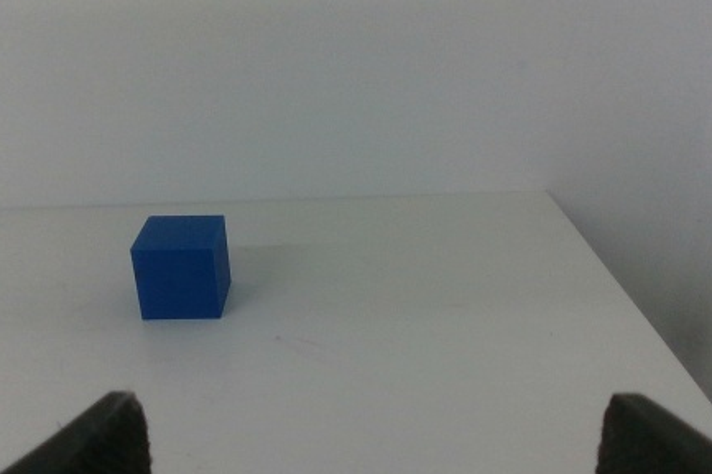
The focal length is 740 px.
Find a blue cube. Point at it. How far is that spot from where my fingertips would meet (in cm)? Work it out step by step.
Where the fingertips would meet: pixel (371, 448), depth ≈ 11.9 cm
Blue cube: pixel (181, 269), depth ≈ 45.8 cm
Forward = object depth − fingertip depth = 45.8 − 11.9 = 33.9 cm
Right of the fingertips ≈ -9.6 cm
Down from the fingertips ≈ -1.9 cm
Distance = √(forward² + right² + down²) = √(33.9² + (-9.6)² + (-1.9)²) = 35.3 cm
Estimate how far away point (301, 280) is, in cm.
51.9
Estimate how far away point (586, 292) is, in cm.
48.8
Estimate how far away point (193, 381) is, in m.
0.415
